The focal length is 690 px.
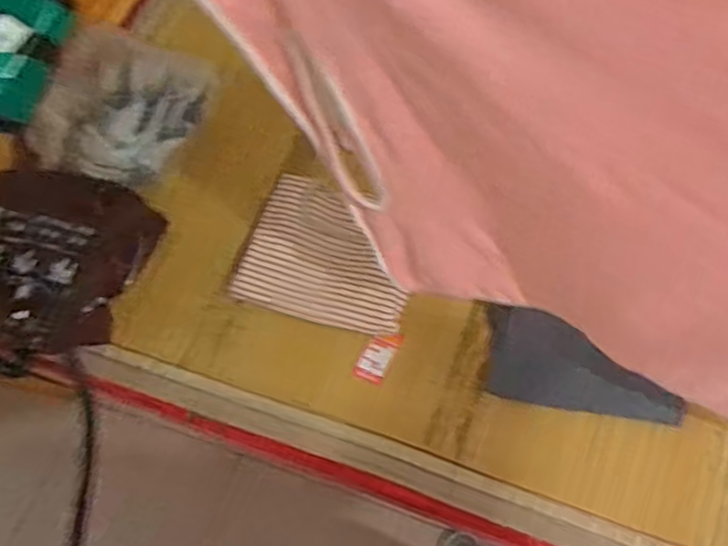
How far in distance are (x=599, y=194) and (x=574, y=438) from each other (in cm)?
57.0

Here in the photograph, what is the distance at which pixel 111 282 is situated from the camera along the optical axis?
1.277 m

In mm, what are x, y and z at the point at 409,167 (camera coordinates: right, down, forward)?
(52, -110, 717)

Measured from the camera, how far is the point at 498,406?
1061mm

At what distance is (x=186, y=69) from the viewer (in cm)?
135.0

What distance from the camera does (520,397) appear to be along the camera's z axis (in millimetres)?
1054

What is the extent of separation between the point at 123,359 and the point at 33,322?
14.4 cm

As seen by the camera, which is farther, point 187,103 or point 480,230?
point 187,103

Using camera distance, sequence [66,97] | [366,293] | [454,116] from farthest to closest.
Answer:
1. [66,97]
2. [366,293]
3. [454,116]

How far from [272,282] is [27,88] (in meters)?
0.894

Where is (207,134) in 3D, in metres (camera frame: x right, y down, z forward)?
(-0.266, -0.257, 1.354)

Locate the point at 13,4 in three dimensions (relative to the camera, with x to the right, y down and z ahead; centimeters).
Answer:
(-15.3, -12.4, 35.6)

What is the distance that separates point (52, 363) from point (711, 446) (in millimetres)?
1043

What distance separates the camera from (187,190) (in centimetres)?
134.1

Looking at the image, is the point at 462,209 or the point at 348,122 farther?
the point at 462,209

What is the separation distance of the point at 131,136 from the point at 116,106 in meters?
0.072

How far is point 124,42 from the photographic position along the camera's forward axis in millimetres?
1359

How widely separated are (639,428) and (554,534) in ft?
0.655

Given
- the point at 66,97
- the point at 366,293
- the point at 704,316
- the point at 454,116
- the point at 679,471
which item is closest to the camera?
the point at 454,116

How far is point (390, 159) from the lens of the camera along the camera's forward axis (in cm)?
71.7

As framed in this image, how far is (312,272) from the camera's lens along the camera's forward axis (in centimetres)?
126.4

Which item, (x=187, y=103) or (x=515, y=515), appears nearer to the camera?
(x=515, y=515)

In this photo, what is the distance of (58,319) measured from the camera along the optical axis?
1.247 meters
